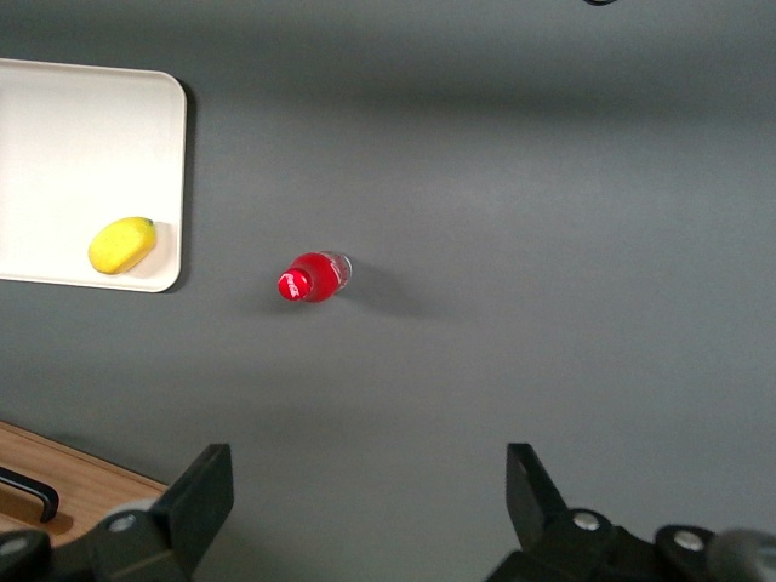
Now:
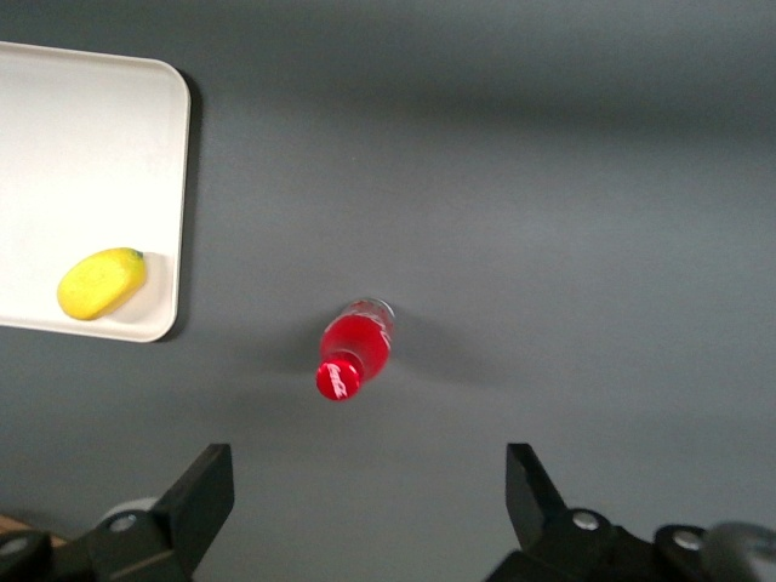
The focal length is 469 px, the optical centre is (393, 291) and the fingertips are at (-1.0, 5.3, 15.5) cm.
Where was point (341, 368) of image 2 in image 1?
[294, 276]
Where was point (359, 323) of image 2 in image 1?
[316, 257]
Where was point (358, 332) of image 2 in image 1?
[311, 261]
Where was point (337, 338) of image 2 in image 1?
[296, 263]
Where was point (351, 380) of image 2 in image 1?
[302, 285]
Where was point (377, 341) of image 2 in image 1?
[326, 268]
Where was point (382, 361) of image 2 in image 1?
[333, 288]
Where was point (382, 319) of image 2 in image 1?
[337, 262]
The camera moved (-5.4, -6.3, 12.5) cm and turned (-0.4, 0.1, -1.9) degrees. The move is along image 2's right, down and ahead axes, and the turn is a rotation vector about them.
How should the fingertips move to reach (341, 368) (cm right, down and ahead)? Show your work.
In image 1: (294, 276)
Lens distortion: small
With the camera's turn undone = (294, 276) rotated by (0.4, -0.1, 1.9) degrees = (294, 269)
Shift in y = 269 - 368 = -99 px
Pixels from centre = 269 - 291 = -22 px
Depth = (focal length · move down - pixels from centre · move ahead) / shift = (469 · (-6.3) - (-22) · 12.5) / (-99) = (-2954.7 - (-275)) / (-99) = -2679.7 / (-99) = 27.1 cm
Right of the camera = (x - centre x) · depth / focal length = (341 - 393) · 27.1 / 469 = -3.0 cm
Down from the camera = (y - centre y) · depth / focal length = (368 - 291) · 27.1 / 469 = 4.4 cm
From the fingertips = (right, down, depth) - fingertips = (-3.0, 4.4, 27.1) - (-1.0, 5.3, 15.5) = (-2.0, -0.9, 11.6) cm
Is that point where the fingertips would close? no
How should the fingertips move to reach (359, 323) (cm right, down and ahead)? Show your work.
In image 1: (316, 257)
Lens distortion: small
With the camera's turn undone = (316, 257) rotated by (0.4, -0.1, 1.9) degrees = (316, 251)
Shift in y = 251 - 323 = -72 px
Pixels from centre = 251 - 291 = -40 px
Depth = (focal length · move down - pixels from centre · move ahead) / shift = (469 · (-6.3) - (-40) · 12.5) / (-72) = (-2954.7 - (-500)) / (-72) = -2454.7 / (-72) = 34.1 cm
Right of the camera = (x - centre x) · depth / focal length = (359 - 393) · 34.1 / 469 = -2.5 cm
Down from the camera = (y - centre y) · depth / focal length = (323 - 291) · 34.1 / 469 = 2.3 cm
From the fingertips = (right, down, depth) - fingertips = (-2.5, 2.3, 34.1) - (-1.0, 5.3, 15.5) = (-1.5, -3.0, 18.6) cm
Is that point where the fingertips would close? no
